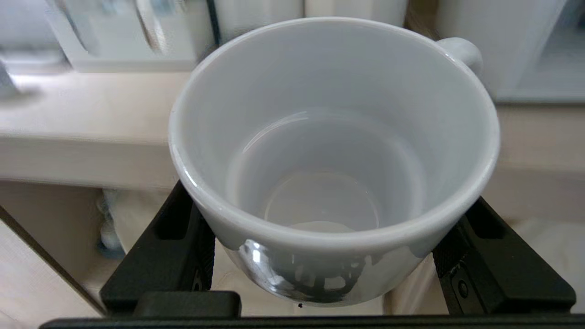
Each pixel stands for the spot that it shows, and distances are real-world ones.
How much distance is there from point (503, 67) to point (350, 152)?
0.40 m

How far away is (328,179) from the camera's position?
13.5cm

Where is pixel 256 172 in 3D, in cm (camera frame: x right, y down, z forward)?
(-1.6, 0.3, 12.3)

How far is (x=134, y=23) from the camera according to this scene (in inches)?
21.49

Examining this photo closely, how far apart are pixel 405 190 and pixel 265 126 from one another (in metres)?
0.06

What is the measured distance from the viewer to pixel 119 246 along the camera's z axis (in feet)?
2.60

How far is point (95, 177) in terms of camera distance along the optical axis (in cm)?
46.6

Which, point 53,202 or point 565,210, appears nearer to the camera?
point 565,210

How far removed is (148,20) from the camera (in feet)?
1.79

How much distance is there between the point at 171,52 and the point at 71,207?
0.47 m

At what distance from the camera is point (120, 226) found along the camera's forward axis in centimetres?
74.1

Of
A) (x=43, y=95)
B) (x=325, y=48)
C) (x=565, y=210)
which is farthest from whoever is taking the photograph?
(x=43, y=95)

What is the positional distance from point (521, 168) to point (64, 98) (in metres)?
0.69

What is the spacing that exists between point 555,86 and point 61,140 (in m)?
0.69

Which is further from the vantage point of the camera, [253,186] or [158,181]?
[158,181]

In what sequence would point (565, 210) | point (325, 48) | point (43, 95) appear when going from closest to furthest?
point (325, 48) < point (565, 210) < point (43, 95)

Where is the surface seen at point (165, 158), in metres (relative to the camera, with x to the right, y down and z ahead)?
(-0.181, -0.009, 0.414)

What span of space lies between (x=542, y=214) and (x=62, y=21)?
2.789 feet

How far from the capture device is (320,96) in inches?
4.70

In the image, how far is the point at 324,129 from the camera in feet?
0.42

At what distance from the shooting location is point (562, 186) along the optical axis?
0.35 metres

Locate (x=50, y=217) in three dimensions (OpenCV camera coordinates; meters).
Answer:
(-0.561, 0.121, 0.674)

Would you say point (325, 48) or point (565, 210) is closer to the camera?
point (325, 48)
